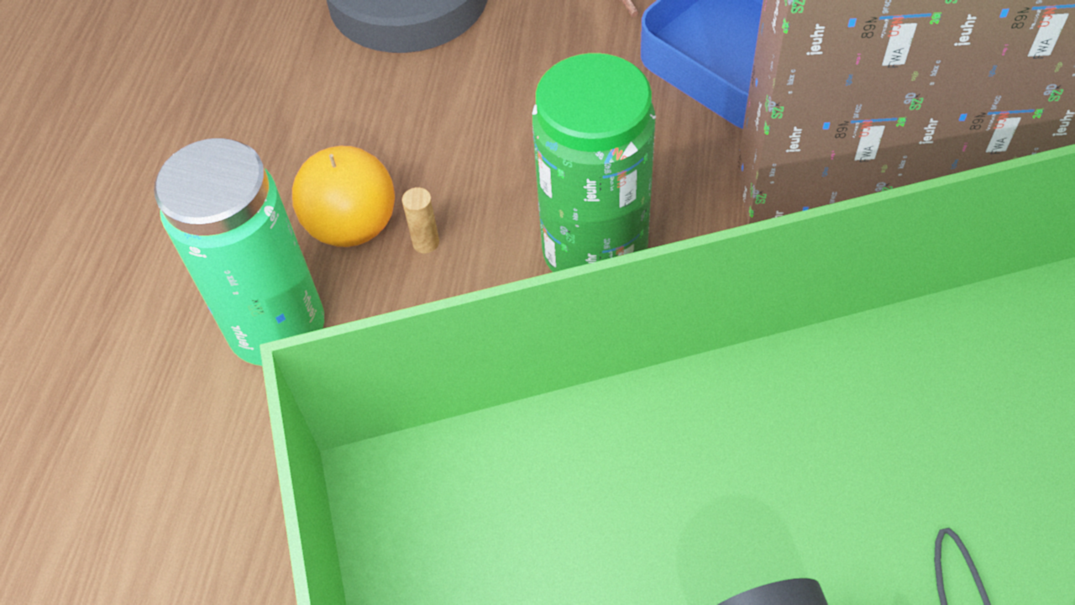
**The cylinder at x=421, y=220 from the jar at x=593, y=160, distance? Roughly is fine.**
approx. 15 centimetres

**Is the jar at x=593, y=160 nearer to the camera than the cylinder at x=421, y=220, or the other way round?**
the jar

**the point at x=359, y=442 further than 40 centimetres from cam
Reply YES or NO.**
YES

